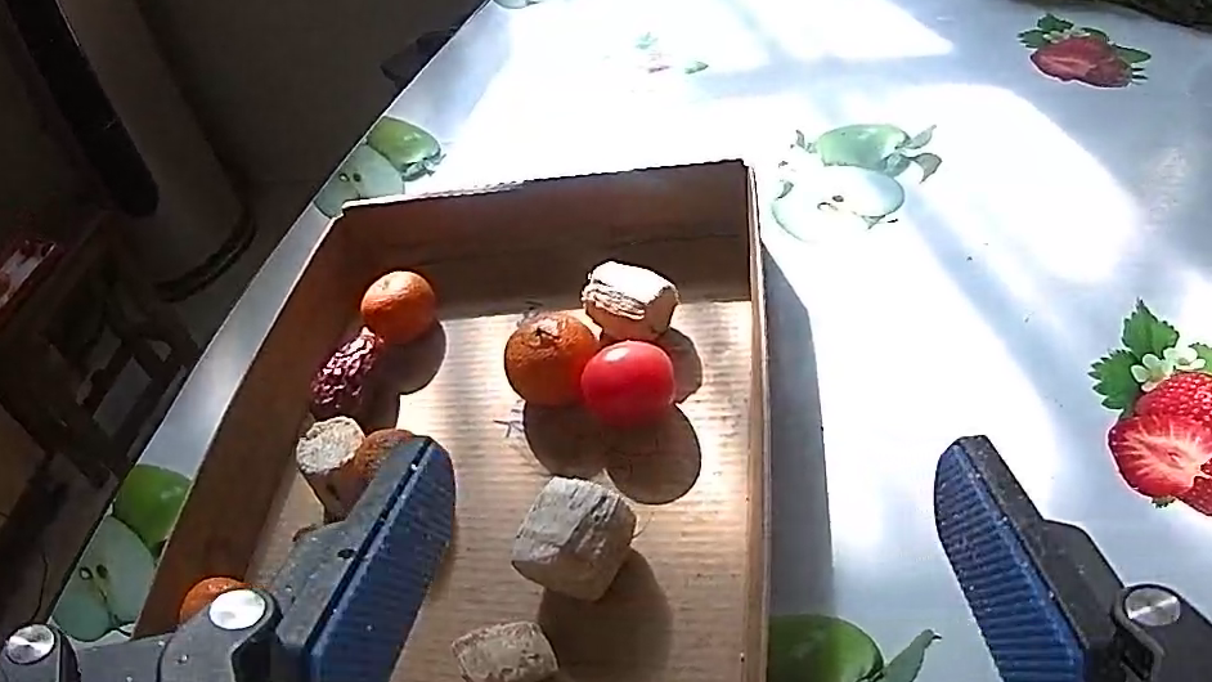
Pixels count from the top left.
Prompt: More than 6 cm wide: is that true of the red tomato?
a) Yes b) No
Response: b

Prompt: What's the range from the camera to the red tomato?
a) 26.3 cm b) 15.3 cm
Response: a

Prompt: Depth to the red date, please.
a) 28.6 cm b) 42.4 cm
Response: a

